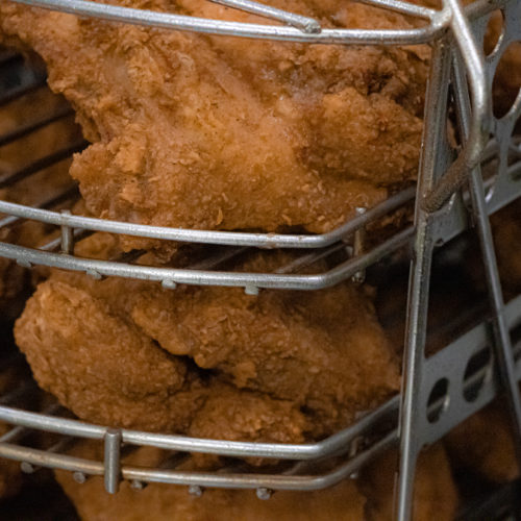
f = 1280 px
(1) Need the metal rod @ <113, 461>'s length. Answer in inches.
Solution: 0.9
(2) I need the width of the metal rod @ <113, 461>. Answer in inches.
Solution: 0.2
